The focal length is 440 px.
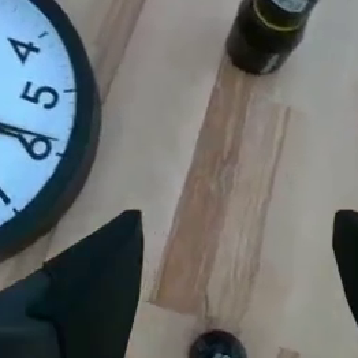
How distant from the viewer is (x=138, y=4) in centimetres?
33.6

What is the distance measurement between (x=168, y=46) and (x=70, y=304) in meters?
0.294

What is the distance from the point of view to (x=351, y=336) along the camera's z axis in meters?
0.311

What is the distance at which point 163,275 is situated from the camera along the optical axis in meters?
0.303

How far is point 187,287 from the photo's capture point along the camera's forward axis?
0.303 metres

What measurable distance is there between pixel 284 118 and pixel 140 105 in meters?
0.111

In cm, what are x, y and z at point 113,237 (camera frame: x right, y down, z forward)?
(-1.3, 1.2, 9.0)

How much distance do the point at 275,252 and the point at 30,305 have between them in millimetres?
270

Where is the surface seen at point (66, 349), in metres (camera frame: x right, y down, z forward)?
(-0.015, 0.023, 0.063)

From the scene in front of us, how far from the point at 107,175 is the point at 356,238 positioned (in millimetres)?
234

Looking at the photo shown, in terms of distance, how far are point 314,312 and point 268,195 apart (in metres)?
0.088

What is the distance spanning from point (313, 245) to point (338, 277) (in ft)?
0.096

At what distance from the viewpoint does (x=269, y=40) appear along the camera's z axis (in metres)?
0.288

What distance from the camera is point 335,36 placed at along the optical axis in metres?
0.355

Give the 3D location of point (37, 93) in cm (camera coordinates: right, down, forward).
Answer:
(-9.2, -5.6, 29.3)

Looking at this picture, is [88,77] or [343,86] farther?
[343,86]

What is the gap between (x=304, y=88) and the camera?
13.47 inches

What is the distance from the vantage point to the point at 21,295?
2.60 inches

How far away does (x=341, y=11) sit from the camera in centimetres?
36.0

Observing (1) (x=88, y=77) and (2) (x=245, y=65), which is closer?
(1) (x=88, y=77)
